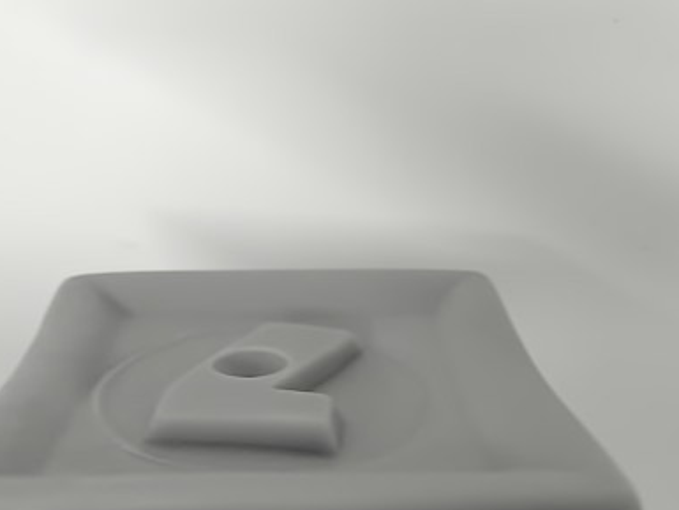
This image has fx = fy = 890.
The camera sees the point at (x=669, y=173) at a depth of 15 cm.
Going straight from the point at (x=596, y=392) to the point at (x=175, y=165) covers 8 cm.
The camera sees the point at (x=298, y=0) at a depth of 14 cm.
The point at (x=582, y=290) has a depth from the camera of 16 cm.
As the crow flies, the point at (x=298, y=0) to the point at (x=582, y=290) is 7 cm.
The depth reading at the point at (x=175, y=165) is 15 cm.
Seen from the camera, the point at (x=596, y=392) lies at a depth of 16 cm.
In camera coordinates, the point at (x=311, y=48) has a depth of 14 cm.
